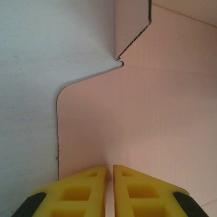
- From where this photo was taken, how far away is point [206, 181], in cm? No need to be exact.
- About 15 cm
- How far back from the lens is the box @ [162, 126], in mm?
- About 119 mm
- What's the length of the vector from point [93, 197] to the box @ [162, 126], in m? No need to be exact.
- About 0.07 m
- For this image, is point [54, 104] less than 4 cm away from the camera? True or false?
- False
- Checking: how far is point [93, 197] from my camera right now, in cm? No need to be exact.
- About 6 cm
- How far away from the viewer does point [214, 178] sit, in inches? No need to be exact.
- About 6 in
